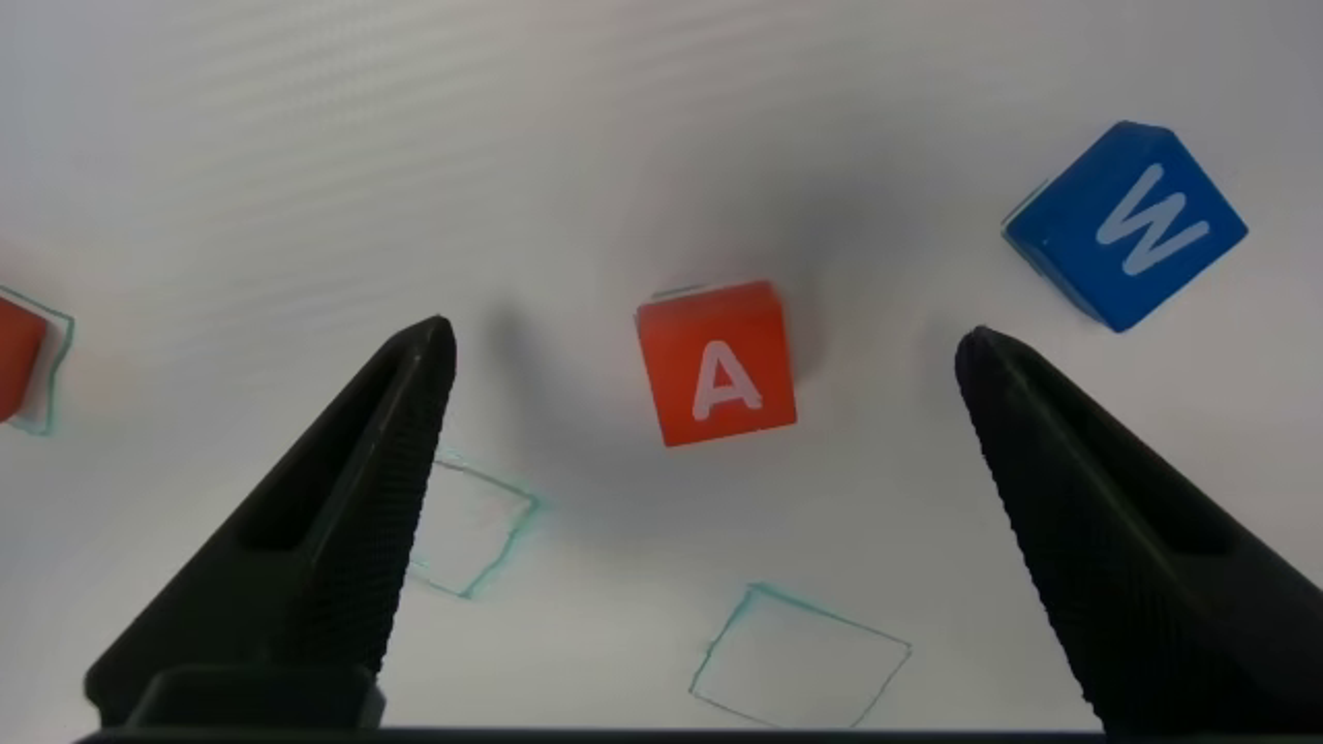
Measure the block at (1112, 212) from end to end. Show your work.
Physical size ~ 3.2 cm
Edges: (1073, 165), (1178, 290)
Apparent size = sqrt((1178 - 1073)**2 + (290 - 165)**2) = 163 px
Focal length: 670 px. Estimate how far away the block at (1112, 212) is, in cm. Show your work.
Depth = focal length * physical size / apparent size = 670 * 3.2 / 163 = 13.2 cm
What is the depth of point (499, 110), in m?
0.129
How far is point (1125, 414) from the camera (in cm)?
16.3
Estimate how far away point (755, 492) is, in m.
0.171
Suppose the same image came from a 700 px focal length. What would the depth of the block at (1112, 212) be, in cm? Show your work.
Depth = focal length * physical size / apparent size = 700 * 3.2 / 163 = 13.7 cm
